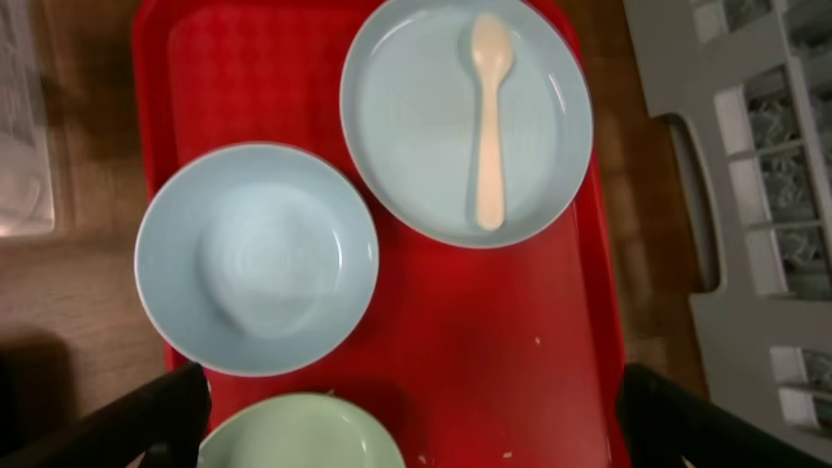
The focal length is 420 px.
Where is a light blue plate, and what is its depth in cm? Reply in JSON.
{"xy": [408, 89], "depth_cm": 29.2}
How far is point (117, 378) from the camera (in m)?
0.24
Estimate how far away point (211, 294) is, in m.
0.25
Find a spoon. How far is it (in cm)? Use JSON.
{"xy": [492, 51], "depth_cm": 30.5}
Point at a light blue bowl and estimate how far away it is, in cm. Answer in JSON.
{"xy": [258, 242], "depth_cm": 26.0}
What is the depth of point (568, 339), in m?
0.32
